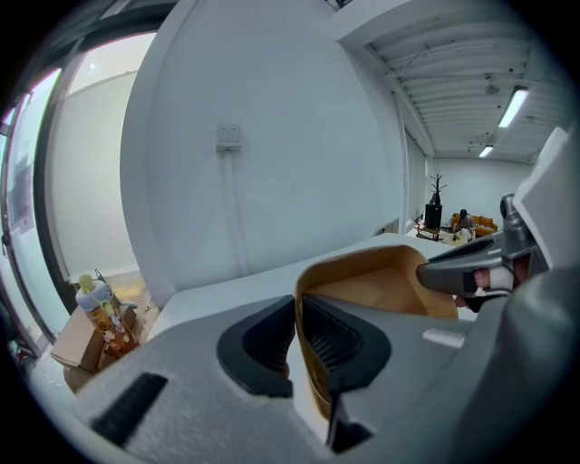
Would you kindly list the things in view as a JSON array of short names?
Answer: ["dark gripper jaws", "tan open container", "second gripper", "white wall", "wall socket", "white tabletop", "cardboard box", "bottle", "glass door", "ceiling lights", "black coat stand"]
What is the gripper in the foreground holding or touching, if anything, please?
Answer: The edge of a tan, open container
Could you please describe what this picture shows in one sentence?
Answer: A wide-angle view from a gripper shows its dark jaws around the edge of a tan, open container, with another gripper at the container's right side, in a white-walled room with a glass door on the left.
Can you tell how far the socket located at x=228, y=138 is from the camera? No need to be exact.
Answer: About 15 inches.
